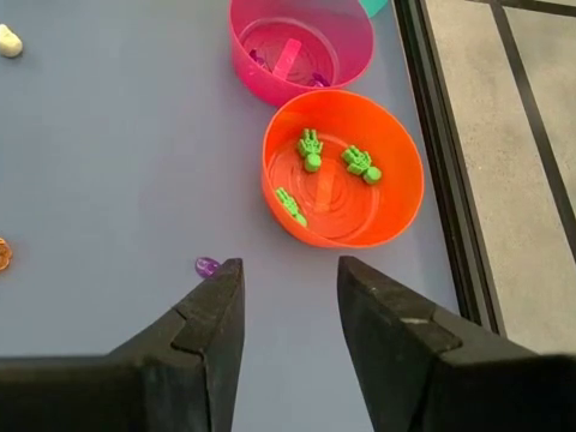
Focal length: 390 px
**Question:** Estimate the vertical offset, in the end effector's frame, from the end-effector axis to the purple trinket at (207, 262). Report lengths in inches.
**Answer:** down by 2.7 inches

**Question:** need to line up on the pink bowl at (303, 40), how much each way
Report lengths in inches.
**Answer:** right by 1.4 inches, up by 3.1 inches

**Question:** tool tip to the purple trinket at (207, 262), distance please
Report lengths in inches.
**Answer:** 6.5 inches

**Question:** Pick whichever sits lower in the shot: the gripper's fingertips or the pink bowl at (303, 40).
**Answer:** the gripper's fingertips

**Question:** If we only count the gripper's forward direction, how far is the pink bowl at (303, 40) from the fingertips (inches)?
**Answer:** 11.2 inches

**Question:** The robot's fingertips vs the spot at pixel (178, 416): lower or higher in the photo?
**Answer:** higher

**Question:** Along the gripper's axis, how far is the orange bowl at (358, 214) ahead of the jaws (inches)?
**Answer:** 7.4 inches

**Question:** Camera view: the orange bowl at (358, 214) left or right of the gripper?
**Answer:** right

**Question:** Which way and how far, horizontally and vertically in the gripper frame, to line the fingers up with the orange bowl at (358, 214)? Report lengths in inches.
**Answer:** right by 2.8 inches, down by 2.0 inches

